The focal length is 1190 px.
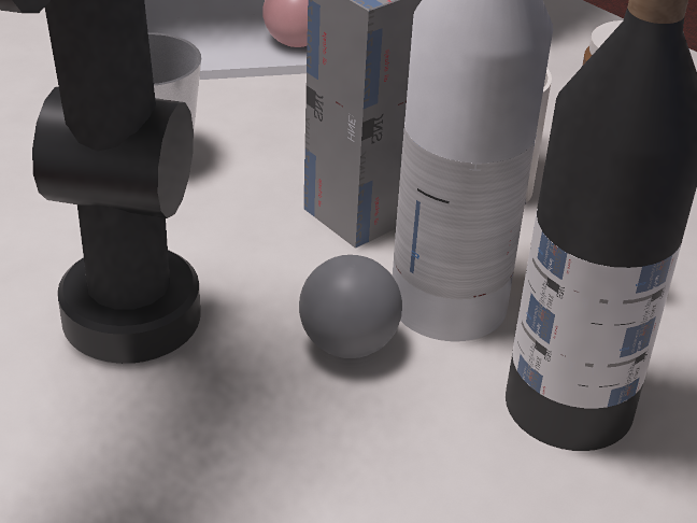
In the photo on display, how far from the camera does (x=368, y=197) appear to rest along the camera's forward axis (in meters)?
0.919

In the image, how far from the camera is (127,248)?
78.9cm

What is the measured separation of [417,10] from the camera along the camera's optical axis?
0.749 metres

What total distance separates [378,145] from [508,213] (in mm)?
137

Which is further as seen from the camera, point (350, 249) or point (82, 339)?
point (350, 249)

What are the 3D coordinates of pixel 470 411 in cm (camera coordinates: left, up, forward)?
(-8.3, -10.2, 80.8)

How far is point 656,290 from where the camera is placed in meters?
0.709

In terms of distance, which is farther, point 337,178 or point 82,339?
point 337,178

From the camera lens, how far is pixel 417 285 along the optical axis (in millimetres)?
842

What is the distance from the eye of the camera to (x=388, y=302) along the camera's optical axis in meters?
0.807

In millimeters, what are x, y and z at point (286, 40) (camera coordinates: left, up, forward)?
(59, 212, 1147)

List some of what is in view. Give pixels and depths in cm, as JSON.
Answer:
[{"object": "ball", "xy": [287, 16], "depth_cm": 112.8}, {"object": "bottle", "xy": [609, 228], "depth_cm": 67.1}]

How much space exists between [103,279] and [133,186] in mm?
94

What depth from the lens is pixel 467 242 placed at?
2.643ft

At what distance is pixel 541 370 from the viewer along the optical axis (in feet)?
2.481

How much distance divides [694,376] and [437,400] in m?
0.187

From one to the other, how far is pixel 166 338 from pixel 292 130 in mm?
310
